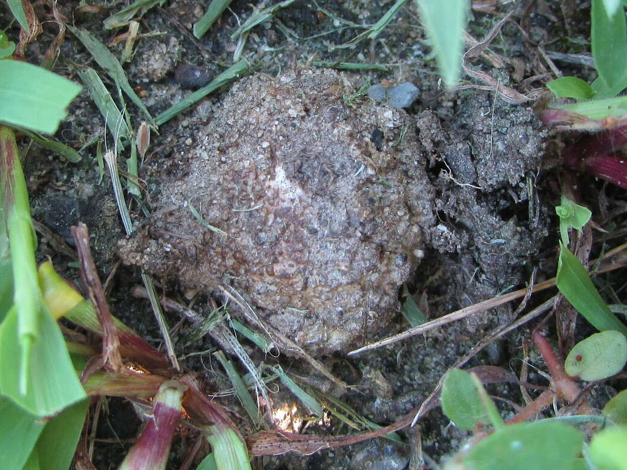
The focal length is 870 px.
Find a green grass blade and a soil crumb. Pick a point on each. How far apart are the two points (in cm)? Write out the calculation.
Green grass blade: pixel (30, 316), depth ~ 9.6 cm
Soil crumb: pixel (296, 208), depth ~ 12.5 cm
Offset in the image plane ~ 2.9 cm
Depth offset = 12.5 - 9.6 = 2.9 cm
Distance = sqrt(offset in the image plane**2 + depth offset**2) = sqrt(2.9**2 + 2.9**2) = 4.1 cm
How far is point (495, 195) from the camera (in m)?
0.128
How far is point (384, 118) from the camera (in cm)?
13.0
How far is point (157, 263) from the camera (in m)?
0.128
